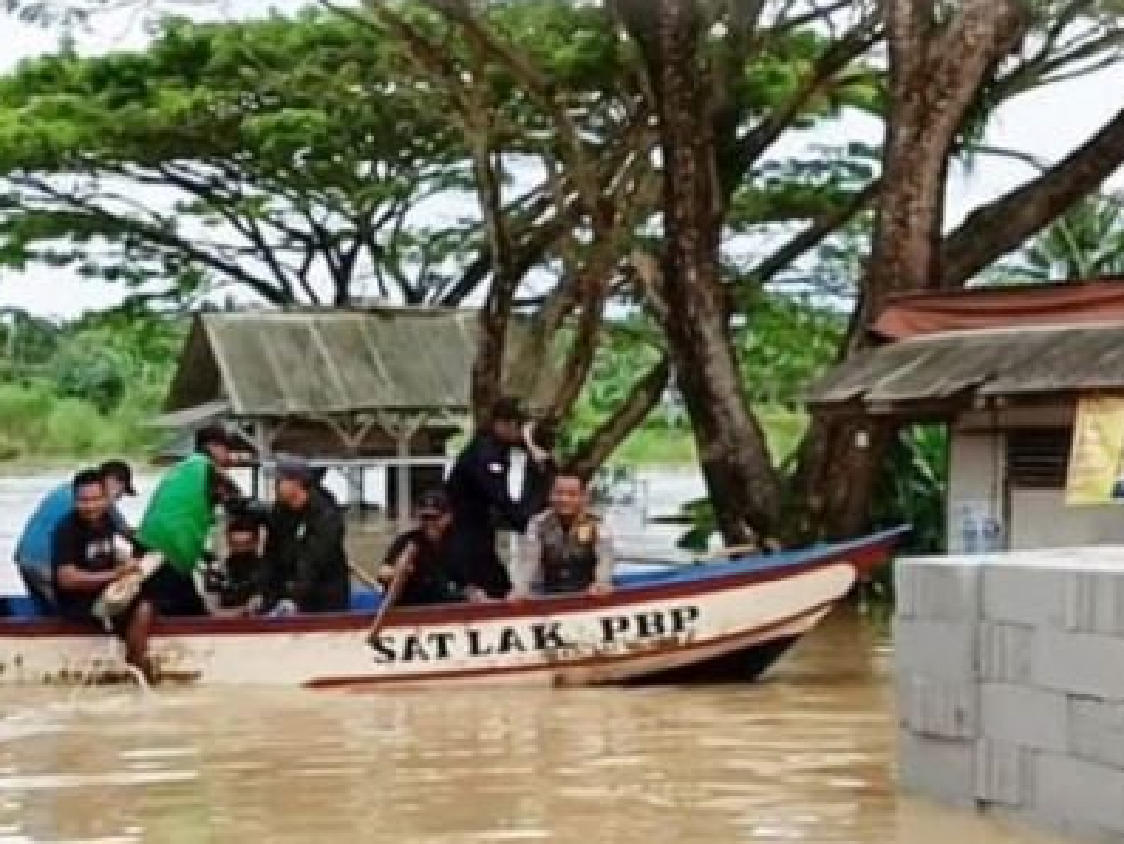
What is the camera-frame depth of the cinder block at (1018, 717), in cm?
926.6
